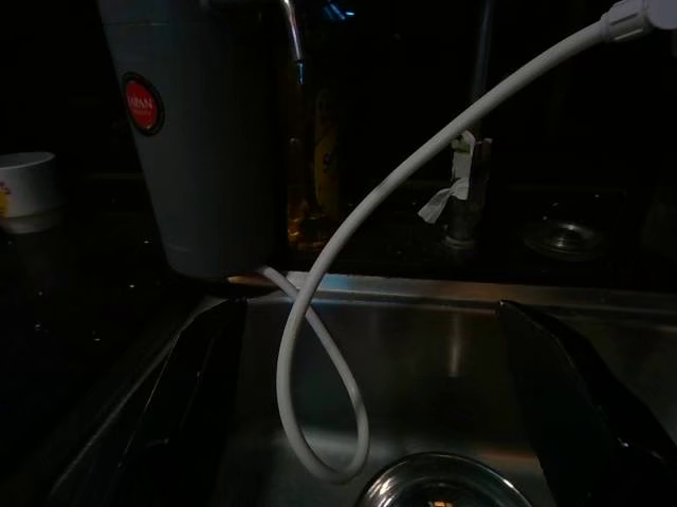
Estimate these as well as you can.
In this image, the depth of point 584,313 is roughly 380 mm.
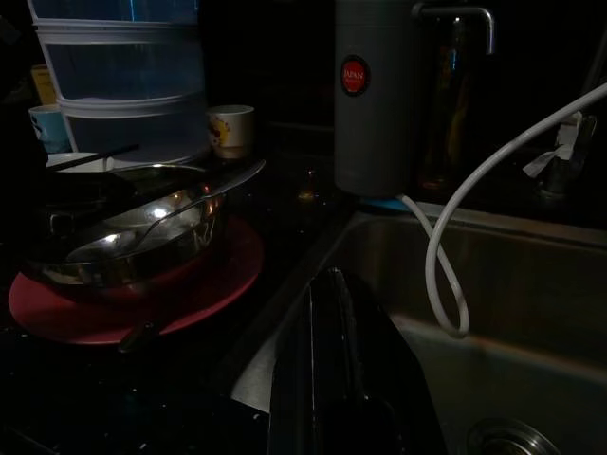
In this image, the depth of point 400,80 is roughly 449 mm.
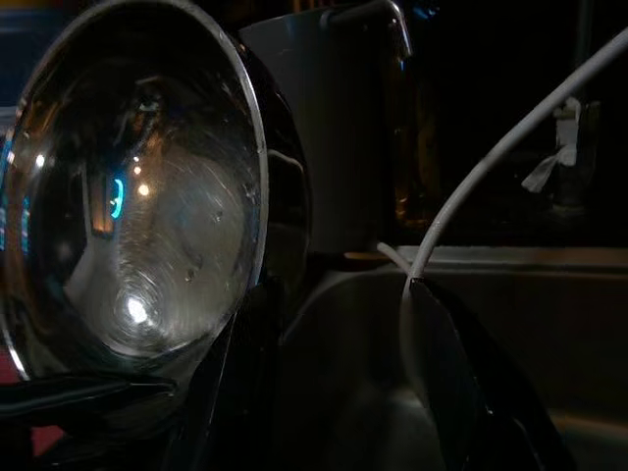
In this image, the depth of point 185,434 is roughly 62 mm.
